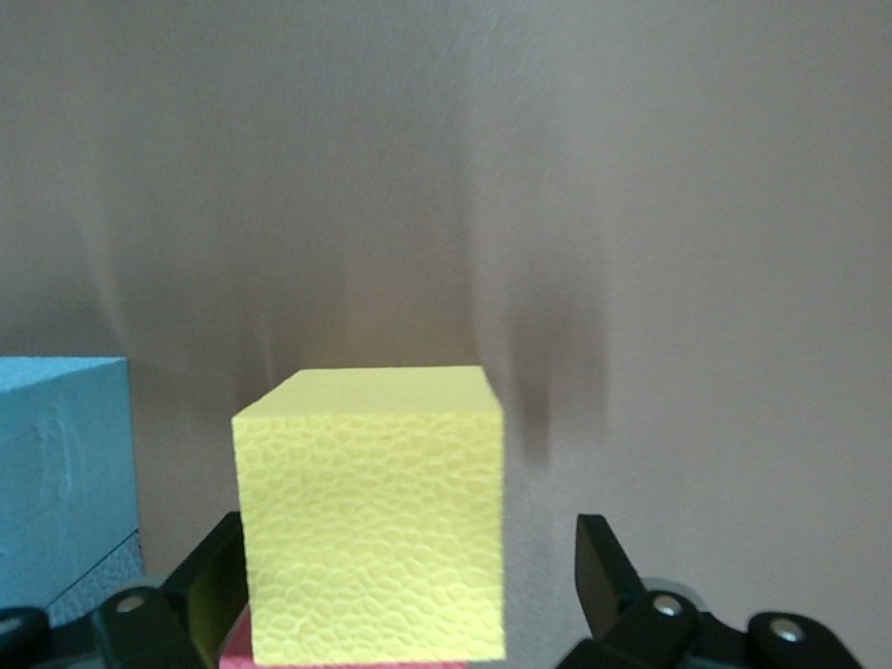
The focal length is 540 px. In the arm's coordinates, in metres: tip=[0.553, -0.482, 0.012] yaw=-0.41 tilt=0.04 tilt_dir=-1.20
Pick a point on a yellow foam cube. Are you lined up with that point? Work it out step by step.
Yellow foam cube: at (371, 509)
Spot straight below the gripper: (416, 544)
Offset right in the picture ≈ -0.007 m
Offset up in the picture ≈ 0.031 m
Picture right, in the arm's axes = (cos(yaw), sin(yaw)) = (cos(-0.41), sin(-0.41)) = (0.917, -0.399)
Picture up, in the arm's axes = (-sin(yaw), cos(yaw)) = (0.399, 0.917)
Move = offset right · picture right + offset up · picture up = -0.007 · (0.917, -0.399) + 0.031 · (0.399, 0.917) = (0.006, 0.031) m
New position = tip + move = (0.553, -0.482) + (0.006, 0.031) = (0.559, -0.451) m
Length of the move = √(0.006² + 0.031²) = 0.032 m
Lined up (within 0.02 m)? 0.032 ≥ 0.02, so no
